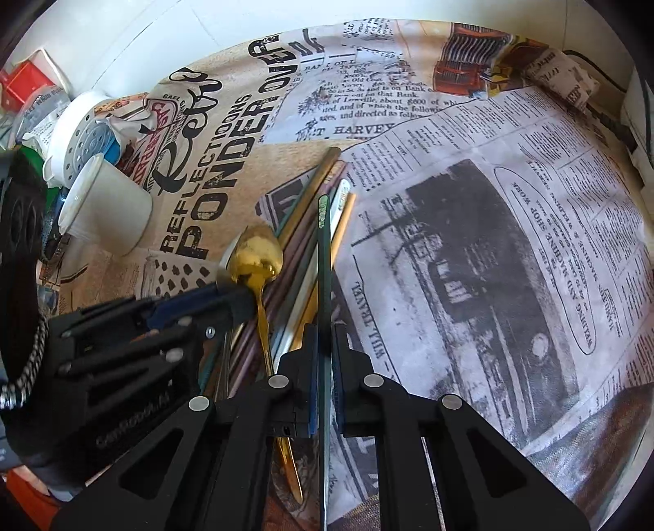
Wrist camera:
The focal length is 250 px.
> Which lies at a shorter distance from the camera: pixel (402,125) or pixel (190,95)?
It's pixel (402,125).
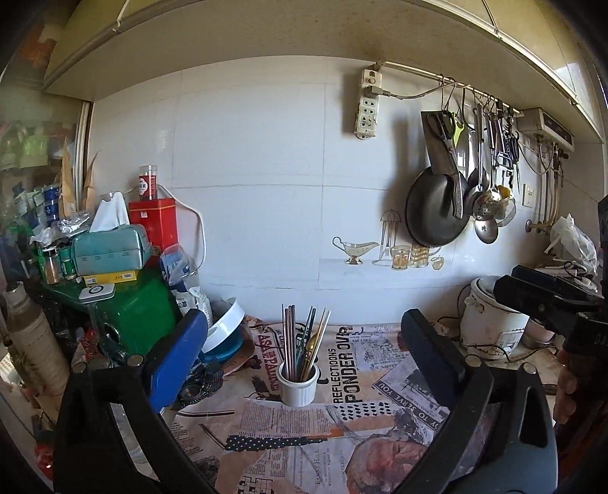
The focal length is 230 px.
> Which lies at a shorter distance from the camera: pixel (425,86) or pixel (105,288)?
It's pixel (105,288).
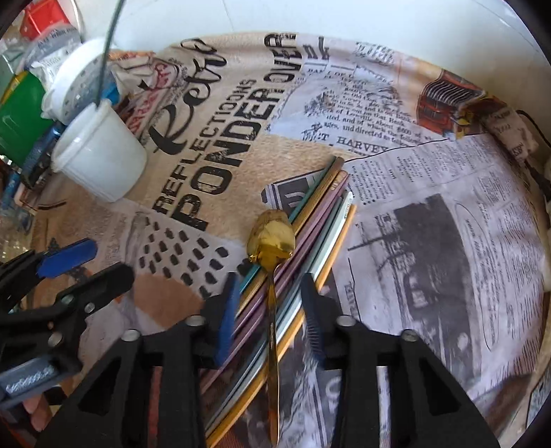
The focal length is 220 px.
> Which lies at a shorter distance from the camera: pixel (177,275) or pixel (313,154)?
It's pixel (177,275).
